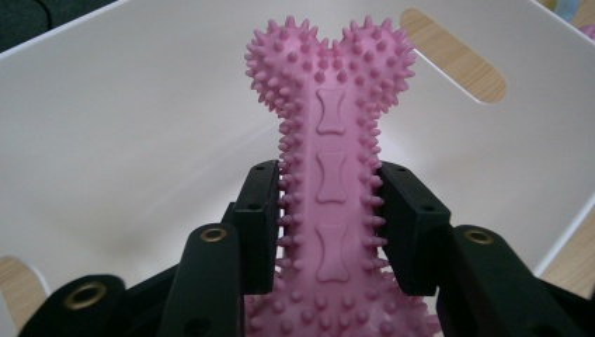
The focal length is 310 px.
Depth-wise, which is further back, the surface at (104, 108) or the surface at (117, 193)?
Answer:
the surface at (117, 193)
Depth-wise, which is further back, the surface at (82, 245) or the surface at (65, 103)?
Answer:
the surface at (82, 245)
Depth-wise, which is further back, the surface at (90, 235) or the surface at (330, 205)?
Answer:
the surface at (90, 235)
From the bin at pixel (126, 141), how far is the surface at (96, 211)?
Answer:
5.6 cm
